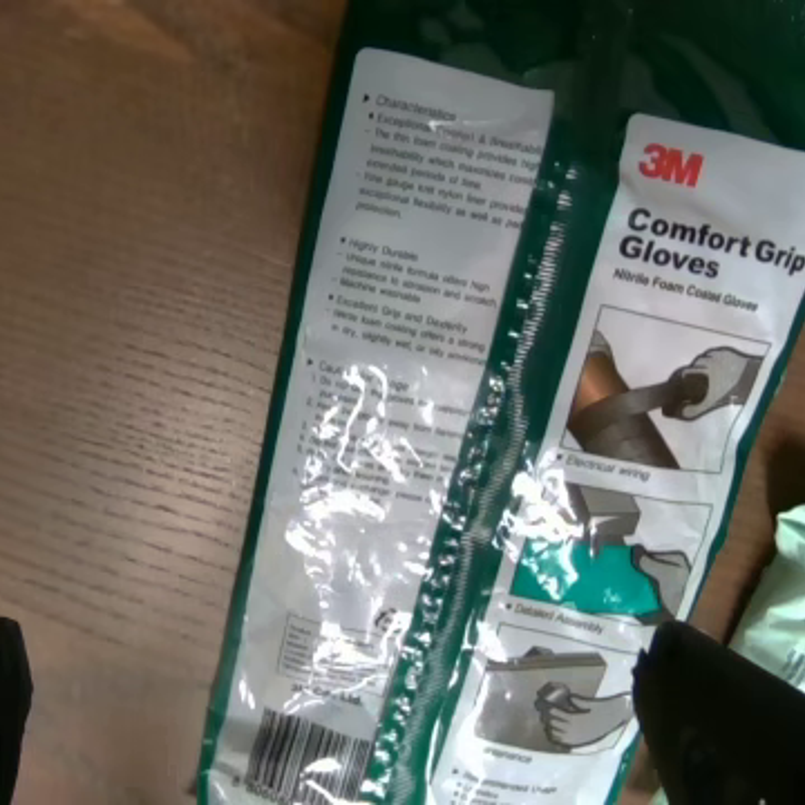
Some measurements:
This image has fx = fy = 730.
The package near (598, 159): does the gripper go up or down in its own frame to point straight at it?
up
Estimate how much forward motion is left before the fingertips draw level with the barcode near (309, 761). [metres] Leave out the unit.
0.085
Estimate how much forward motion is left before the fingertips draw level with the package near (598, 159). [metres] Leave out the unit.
0.115
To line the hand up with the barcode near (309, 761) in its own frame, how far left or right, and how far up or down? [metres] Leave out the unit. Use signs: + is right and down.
(-0.005, 0.130)
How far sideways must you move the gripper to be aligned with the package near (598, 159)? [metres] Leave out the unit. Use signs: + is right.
0.067
